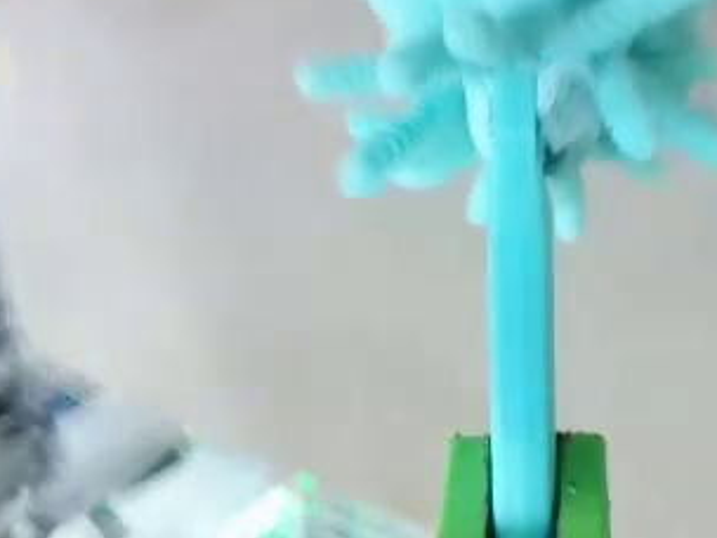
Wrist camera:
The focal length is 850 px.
### Seen from the camera, which is farther off, the spot at (255,315) or the spot at (430,5)? Answer in a sentence.
Looking at the spot at (255,315) and the spot at (430,5), the one further back is the spot at (255,315).

### Could you work out the distance between the spot at (64,142) and the spot at (430,5) (cm)? Answer in a sentence.
The segment joining the spot at (64,142) and the spot at (430,5) has a length of 60.3cm.

### What's the distance to the spot at (701,222) from the camera position (cm)? Tell me briefly.
The spot at (701,222) lies at roughly 29.9cm from the camera.

### How far off is the spot at (428,251) from whoever took this picture (cm)? Answer in a sentence.
The estimated depth of the spot at (428,251) from the camera is 40.9cm.

### Between the spot at (192,211) and the spot at (130,456), which is at greater depth? Answer in a sentence.
Between the spot at (192,211) and the spot at (130,456), the object deeper in the scene is the spot at (130,456).

### I need to know if the spot at (64,142) is closer than 100cm to the camera. (Y/N)
Y.

### Estimate the distance that separates the spot at (255,315) and the spot at (701,222). Measure in cm. Tell me briefly.
Straight-line distance, the spot at (255,315) to the spot at (701,222): 31.3cm.

### Distance, the spot at (130,456) to the spot at (192,211) (cm)? Answer in a sentence.
The estimated distance from the spot at (192,211) to the spot at (130,456) is 206.3cm.

